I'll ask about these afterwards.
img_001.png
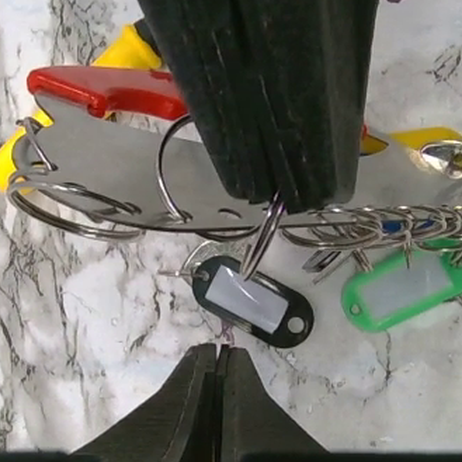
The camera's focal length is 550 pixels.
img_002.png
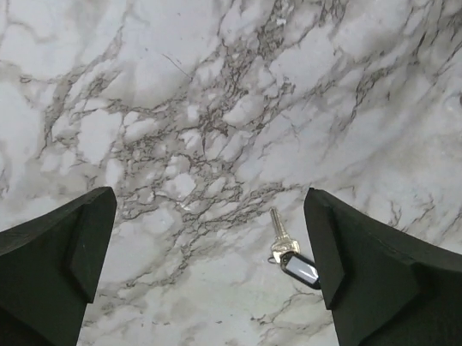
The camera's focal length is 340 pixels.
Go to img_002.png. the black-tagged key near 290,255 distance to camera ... 12 inches
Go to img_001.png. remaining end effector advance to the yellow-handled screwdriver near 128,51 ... 5 inches
